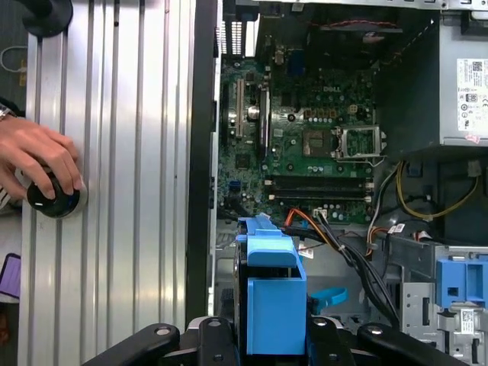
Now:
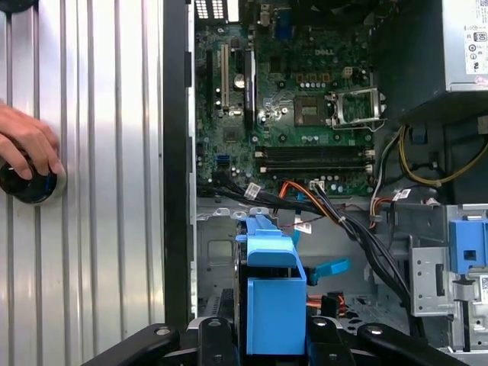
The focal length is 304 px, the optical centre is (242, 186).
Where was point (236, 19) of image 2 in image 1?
[252, 54]
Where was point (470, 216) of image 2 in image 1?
[455, 257]
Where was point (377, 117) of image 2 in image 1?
[377, 154]
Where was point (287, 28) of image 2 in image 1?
[299, 66]
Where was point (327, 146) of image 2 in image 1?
[331, 176]
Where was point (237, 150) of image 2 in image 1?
[248, 177]
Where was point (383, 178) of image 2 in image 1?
[381, 209]
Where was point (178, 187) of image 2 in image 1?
[200, 221]
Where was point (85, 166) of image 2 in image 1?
[105, 183]
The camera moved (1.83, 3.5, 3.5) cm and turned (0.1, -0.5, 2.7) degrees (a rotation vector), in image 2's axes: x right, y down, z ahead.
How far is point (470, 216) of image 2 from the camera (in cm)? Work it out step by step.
Match in image 1: (455, 257)
Lens distortion: small
With the camera's turn undone = (455, 257) rotated by (-0.1, 0.5, -2.7) degrees = (462, 248)
Shift in y = 248 - 216 = 32 px
Pixels from centre = 248 - 186 = 62 px
Depth = (focal length · move down - pixels from centre · move ahead) / shift = (304 · 3.5 - 62 · 3.5) / 32 = (1064 - 217) / 32 = 847 / 32 = 26.5 cm
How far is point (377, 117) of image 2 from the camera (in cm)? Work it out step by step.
Match in image 1: (377, 154)
Lens distortion: small
With the camera's turn undone = (377, 154) rotated by (-0.1, 0.5, -2.7) degrees = (379, 148)
Shift in y = 148 - 117 = 31 px
Pixels from centre = 148 - 186 = -38 px
Depth = (focal length · move down - pixels from centre · move ahead) / shift = (304 · 3.5 - (-38) · 3.5) / 31 = (1064 - (-133)) / 31 = 1197 / 31 = 38.6 cm
